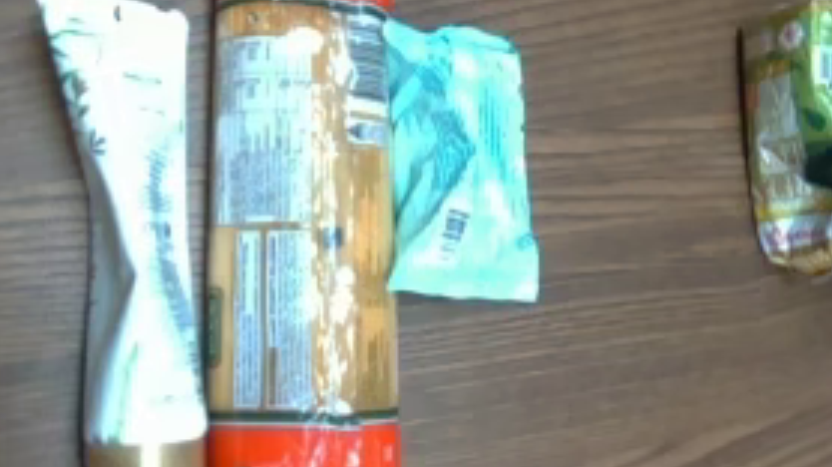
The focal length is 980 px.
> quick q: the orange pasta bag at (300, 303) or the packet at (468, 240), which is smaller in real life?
packet
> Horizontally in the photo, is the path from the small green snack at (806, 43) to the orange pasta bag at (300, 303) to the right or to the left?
left
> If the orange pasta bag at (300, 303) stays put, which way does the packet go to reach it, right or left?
left
